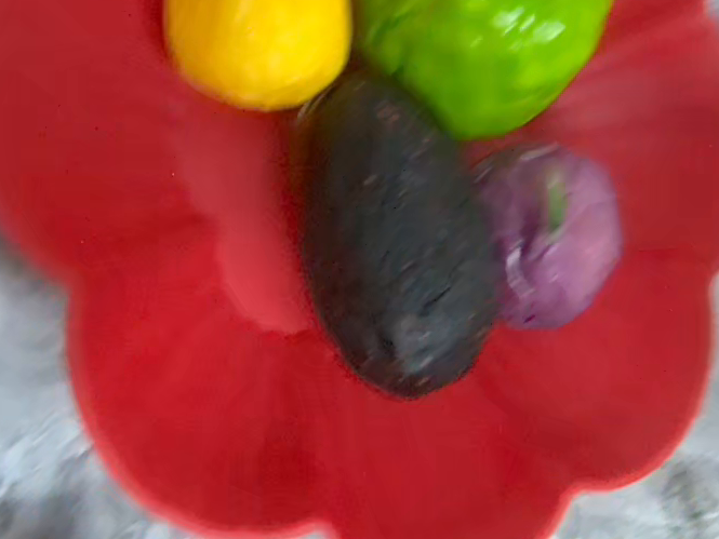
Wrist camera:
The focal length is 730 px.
### If the purple fruit located at column 551, row 202 marks the destination, how far should the dark avocado located at column 400, row 265 travel left/right, up/down and forward/back as the camera sees it? [centimetres]
right 4.8 / up 1.9 / forward 1.8

### Please say whether the dark avocado located at column 400, row 265 is too wide for gripper fingers that open to 3.3 cm.
yes

